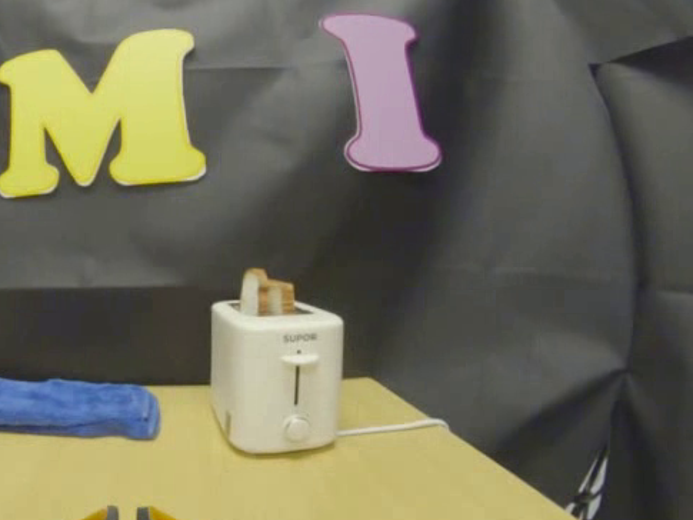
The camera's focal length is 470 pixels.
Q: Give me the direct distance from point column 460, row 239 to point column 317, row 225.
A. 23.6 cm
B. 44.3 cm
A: A
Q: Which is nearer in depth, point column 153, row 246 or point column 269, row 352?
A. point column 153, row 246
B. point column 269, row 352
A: B
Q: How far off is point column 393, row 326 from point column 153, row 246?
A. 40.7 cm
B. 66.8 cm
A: A
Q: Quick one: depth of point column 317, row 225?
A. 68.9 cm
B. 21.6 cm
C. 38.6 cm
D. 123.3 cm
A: A
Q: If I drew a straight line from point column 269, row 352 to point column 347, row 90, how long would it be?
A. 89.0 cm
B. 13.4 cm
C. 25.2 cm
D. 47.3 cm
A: D
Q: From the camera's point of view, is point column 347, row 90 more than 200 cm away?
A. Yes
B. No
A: B
